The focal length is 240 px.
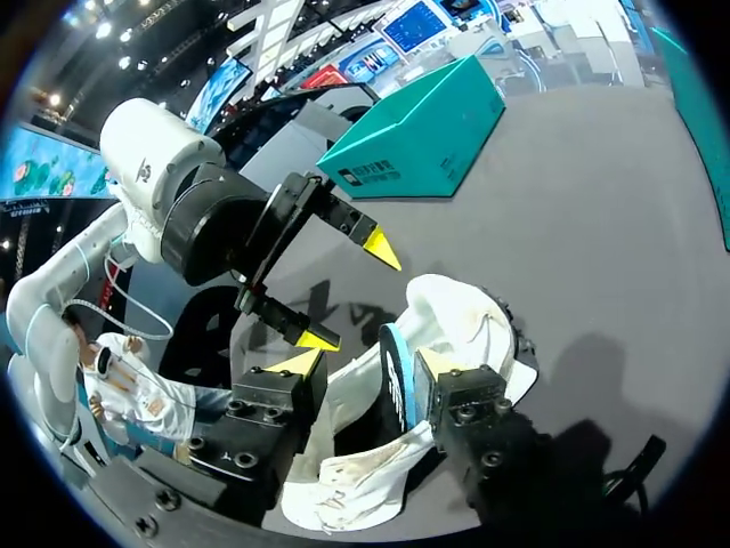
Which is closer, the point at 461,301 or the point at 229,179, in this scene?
the point at 461,301

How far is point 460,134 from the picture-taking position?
332mm

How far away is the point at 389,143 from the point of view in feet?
1.057

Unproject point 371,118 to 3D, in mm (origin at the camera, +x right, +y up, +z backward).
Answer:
(3, 425, -622)

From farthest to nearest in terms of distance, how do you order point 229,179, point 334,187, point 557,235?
point 334,187 → point 557,235 → point 229,179

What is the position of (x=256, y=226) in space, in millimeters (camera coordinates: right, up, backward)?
(-87, 28, -169)

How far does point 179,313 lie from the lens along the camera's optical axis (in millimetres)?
1913

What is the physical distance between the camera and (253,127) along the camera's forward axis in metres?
2.108

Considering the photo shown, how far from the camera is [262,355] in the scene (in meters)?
0.484

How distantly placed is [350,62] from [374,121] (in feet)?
22.585

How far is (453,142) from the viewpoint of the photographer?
328 millimetres

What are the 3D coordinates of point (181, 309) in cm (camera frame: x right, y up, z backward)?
(-195.3, -48.8, -192.4)

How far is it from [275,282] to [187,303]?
6.658ft

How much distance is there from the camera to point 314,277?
0.527 meters

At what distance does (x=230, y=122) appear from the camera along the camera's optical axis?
6.188 feet

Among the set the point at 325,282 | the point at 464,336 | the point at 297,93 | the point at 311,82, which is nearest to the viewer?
the point at 464,336

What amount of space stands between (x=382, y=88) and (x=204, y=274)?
6.889m

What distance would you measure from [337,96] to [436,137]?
8.833 feet

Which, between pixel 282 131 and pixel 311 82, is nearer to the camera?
pixel 282 131

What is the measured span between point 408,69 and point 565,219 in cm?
687.0

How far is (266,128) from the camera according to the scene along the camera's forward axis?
214.3 centimetres

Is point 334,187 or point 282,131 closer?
point 334,187

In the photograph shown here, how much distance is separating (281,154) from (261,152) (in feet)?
0.678
